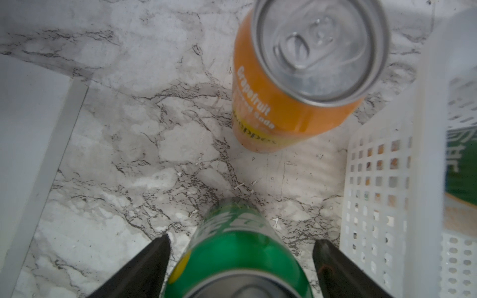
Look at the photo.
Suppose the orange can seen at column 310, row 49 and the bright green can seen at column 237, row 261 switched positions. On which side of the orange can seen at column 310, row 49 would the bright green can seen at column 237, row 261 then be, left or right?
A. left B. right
B.
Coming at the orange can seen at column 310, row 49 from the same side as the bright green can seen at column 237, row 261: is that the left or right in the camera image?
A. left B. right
A.
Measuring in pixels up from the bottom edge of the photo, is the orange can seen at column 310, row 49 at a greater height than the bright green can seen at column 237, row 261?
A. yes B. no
A.
